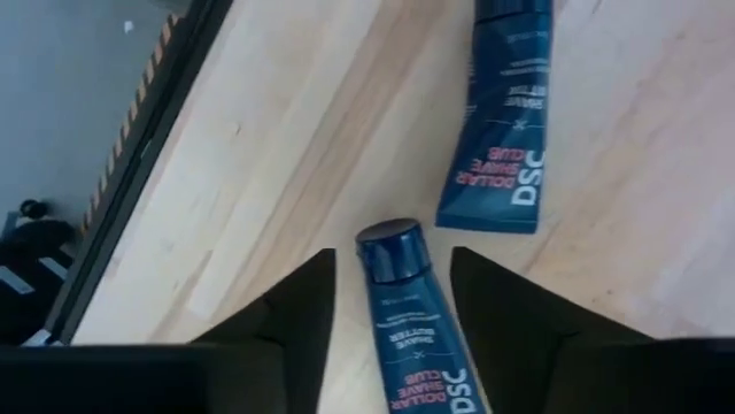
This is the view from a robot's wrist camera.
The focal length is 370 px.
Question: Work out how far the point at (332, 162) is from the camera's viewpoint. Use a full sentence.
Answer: From the look of it, the point at (332, 162) is 0.177 metres from the camera.

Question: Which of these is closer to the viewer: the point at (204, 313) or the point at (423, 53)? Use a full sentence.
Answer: Between the point at (204, 313) and the point at (423, 53), the one that comes first in depth is the point at (423, 53).

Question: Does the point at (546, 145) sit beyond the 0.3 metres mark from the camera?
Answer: Nope

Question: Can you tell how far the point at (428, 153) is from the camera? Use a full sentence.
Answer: From the viewpoint of this photo, the point at (428, 153) is 0.168 metres away.

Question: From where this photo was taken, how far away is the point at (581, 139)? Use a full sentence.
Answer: The camera sees the point at (581, 139) at a depth of 0.155 metres.

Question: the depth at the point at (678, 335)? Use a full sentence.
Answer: The estimated depth of the point at (678, 335) from the camera is 0.154 metres.

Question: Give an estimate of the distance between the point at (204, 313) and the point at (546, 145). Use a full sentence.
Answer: A string stretched from the point at (204, 313) to the point at (546, 145) would measure 0.183 metres.

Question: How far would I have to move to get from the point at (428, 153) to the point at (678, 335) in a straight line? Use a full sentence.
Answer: The segment joining the point at (428, 153) and the point at (678, 335) has a length of 0.128 metres.

